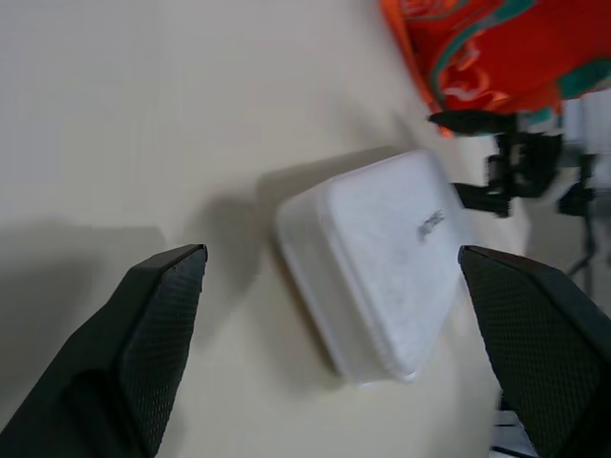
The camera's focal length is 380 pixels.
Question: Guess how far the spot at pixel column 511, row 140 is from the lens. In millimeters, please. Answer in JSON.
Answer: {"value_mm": 286}

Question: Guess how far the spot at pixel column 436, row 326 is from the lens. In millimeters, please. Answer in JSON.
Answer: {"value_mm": 172}

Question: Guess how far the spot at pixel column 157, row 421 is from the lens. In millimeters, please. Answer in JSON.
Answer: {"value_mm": 69}

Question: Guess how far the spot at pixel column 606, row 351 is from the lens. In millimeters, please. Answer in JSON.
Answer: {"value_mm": 56}

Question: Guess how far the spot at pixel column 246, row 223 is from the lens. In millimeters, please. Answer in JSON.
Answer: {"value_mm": 152}

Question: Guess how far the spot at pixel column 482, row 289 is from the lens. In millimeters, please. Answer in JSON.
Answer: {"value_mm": 90}

